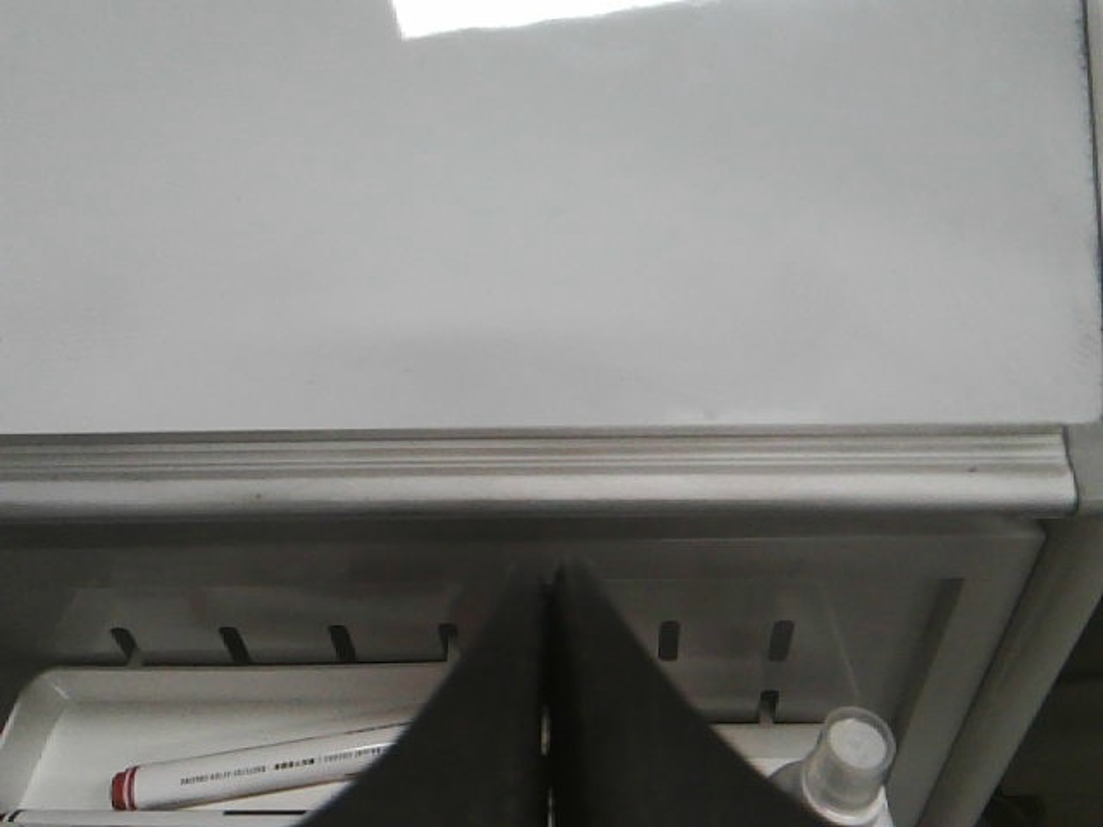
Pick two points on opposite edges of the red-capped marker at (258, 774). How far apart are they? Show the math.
Physical span ≈ 1.6 cm
Edges: (254, 748), (262, 792)
Span in pixels = √((262 - 254)² + (792 - 748)²) = 45 px
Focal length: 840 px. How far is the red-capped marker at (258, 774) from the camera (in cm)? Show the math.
Distance = focal length × physical span / span in pixels = 840 × 1.6 / 45 = 29.9 cm
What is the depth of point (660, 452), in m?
0.209
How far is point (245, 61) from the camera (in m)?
0.207
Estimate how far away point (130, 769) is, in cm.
29.2
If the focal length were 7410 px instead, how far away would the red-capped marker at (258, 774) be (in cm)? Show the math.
Distance = focal length × physical span / span in pixels = 7410 × 1.6 / 45 = 263.5 cm
